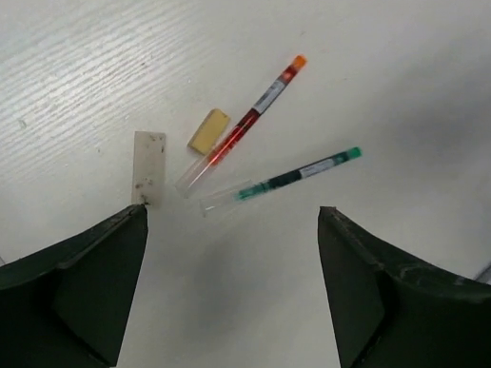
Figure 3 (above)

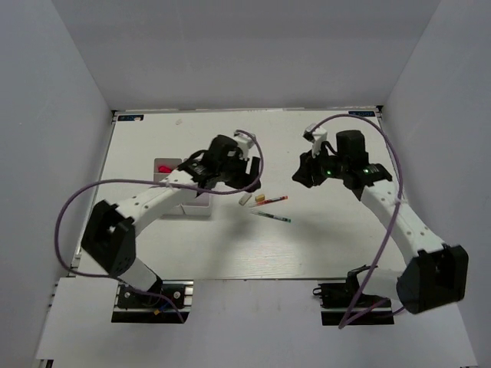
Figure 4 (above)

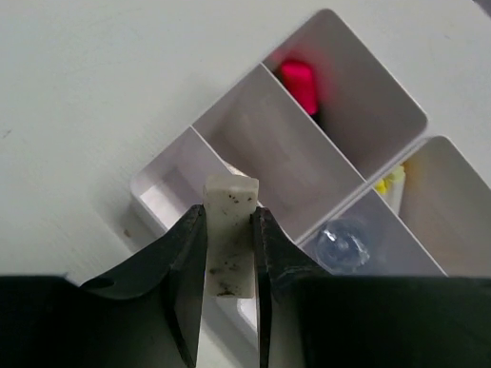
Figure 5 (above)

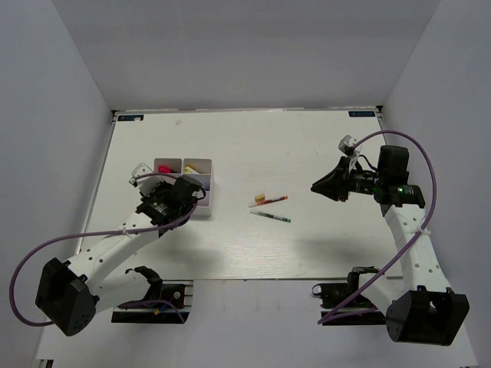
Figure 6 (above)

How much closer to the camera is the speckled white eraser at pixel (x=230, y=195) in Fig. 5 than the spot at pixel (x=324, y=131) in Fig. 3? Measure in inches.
7.0 in

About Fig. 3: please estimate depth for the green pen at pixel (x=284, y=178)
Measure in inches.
11.8 in

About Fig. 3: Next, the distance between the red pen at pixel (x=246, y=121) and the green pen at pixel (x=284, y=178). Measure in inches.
2.2 in

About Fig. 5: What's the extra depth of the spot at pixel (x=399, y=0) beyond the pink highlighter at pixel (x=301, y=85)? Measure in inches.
6.7 in

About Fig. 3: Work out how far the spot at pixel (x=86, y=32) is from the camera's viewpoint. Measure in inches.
9.9 in

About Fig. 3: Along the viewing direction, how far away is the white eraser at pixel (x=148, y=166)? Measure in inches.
10.7 in

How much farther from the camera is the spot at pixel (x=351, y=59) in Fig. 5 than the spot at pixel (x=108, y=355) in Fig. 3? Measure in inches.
4.5 in

